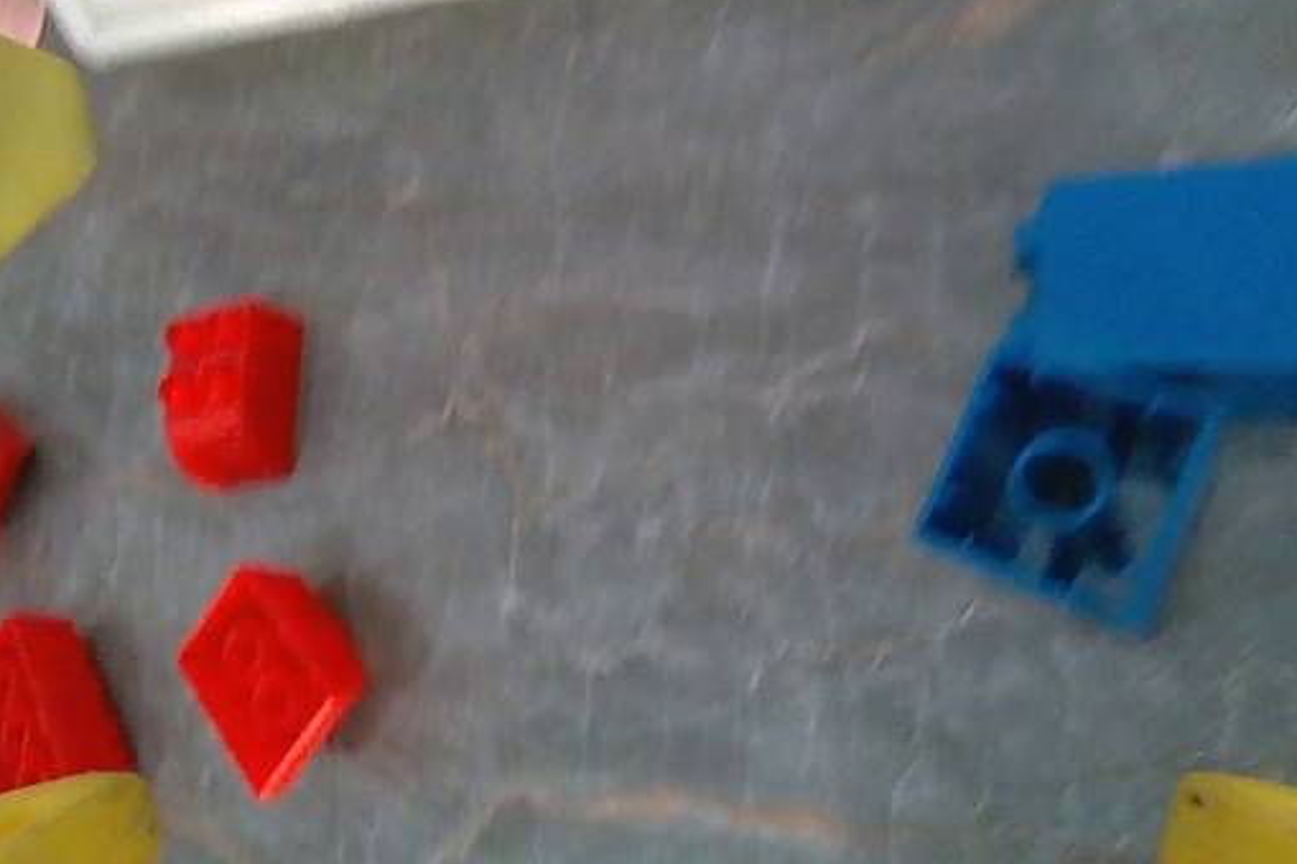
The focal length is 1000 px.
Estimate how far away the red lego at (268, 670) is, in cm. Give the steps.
Actual size ≈ 3.7 cm
Endpoints: (214, 725), (329, 610)
Size in the image = √((329 - 214)² + (725 - 610)²) = 163 px
Distance from the camera = focal length × actual size / size in the image = 1000 × 3.7 / 163 = 22.7 cm
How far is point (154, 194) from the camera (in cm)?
33.7
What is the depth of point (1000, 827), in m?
0.171
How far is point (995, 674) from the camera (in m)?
0.176
